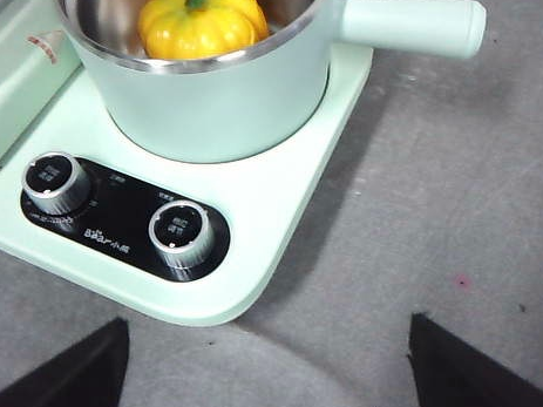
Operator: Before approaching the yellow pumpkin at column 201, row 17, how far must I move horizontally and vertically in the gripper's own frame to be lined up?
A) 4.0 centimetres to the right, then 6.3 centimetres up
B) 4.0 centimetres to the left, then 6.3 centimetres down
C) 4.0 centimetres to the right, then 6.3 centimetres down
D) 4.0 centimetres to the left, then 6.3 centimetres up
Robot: D
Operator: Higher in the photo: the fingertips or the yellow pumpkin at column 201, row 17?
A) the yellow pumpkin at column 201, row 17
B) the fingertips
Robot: A
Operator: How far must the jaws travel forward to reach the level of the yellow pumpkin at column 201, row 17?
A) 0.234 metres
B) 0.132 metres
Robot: A
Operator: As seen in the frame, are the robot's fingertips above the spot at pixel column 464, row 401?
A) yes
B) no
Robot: A
